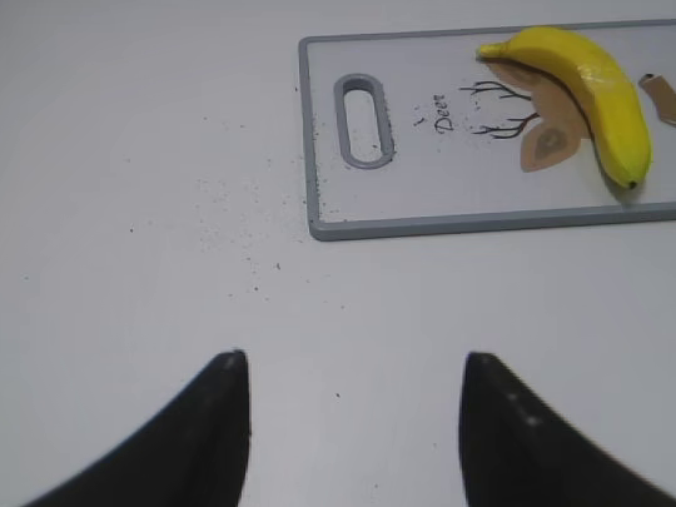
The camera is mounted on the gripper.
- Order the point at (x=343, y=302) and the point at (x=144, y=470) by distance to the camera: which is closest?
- The point at (x=144, y=470)
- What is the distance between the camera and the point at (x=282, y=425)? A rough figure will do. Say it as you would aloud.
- Thirty-five centimetres
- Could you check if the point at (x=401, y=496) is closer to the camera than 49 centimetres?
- Yes
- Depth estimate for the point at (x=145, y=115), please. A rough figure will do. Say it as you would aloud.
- Fifty centimetres
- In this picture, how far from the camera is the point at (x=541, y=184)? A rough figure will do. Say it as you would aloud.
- Forty-four centimetres
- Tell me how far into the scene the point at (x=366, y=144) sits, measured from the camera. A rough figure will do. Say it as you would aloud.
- Forty-seven centimetres
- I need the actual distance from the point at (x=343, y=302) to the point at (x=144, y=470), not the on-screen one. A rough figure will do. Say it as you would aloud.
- Thirty-one centimetres
